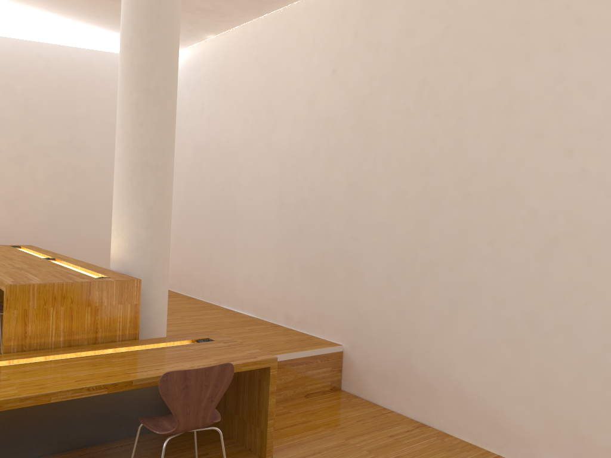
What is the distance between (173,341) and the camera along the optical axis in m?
3.34

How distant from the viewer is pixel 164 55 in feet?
12.6

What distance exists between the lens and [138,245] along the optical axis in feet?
12.4

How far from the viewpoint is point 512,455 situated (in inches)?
128

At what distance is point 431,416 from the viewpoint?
3.74m

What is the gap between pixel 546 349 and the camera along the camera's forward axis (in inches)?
122

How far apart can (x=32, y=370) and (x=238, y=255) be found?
3.28 meters

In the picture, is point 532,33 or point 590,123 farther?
point 532,33

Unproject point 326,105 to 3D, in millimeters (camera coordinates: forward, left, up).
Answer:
(4721, -189, 1105)

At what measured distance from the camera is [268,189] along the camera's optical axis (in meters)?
5.39

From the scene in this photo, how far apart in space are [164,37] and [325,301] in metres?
2.49

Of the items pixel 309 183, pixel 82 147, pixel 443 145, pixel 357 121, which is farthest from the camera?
pixel 82 147

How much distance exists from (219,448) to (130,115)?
2.33 metres

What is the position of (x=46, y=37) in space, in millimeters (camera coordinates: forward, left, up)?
(6379, 3118, 2305)

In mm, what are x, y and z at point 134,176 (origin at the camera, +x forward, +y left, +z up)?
(3778, 1221, 377)

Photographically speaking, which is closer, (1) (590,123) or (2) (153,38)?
(1) (590,123)

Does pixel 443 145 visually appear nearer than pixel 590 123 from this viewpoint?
No

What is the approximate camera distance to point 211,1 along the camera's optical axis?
5287mm

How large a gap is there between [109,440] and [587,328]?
287 cm

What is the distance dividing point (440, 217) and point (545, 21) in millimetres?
1374

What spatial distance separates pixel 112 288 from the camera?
3245 millimetres

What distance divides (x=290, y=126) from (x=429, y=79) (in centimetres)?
167

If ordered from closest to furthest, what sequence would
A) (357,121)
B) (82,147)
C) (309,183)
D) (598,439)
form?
1. (598,439)
2. (357,121)
3. (309,183)
4. (82,147)
